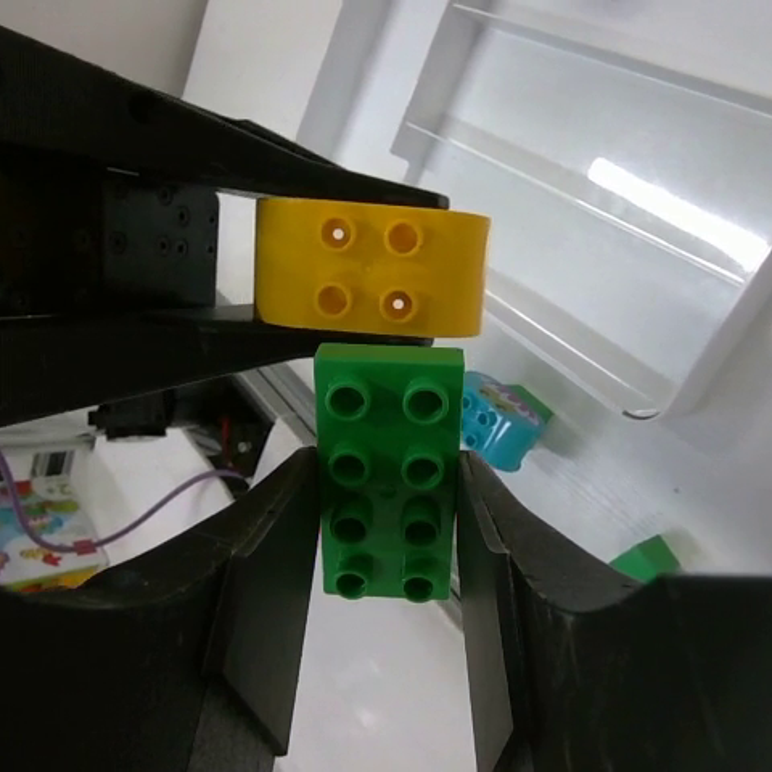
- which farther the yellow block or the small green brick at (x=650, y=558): small green brick
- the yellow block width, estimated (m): 0.032
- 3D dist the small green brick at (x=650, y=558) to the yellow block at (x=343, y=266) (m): 0.265
